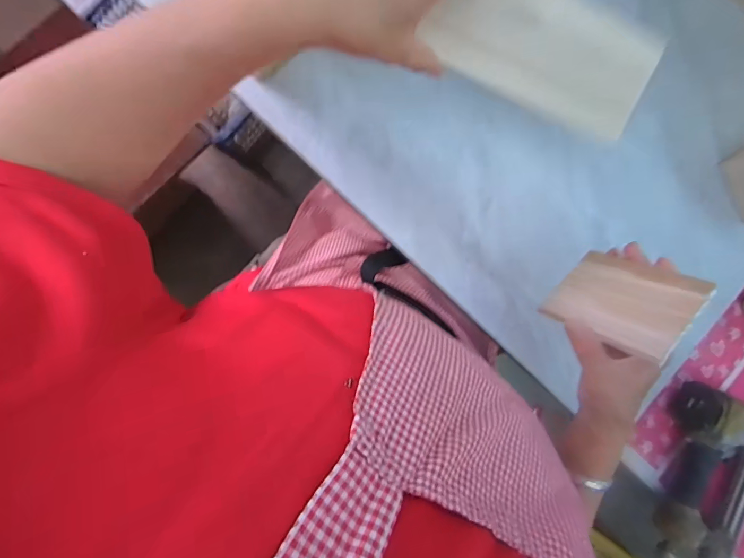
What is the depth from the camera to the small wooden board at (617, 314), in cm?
34.4
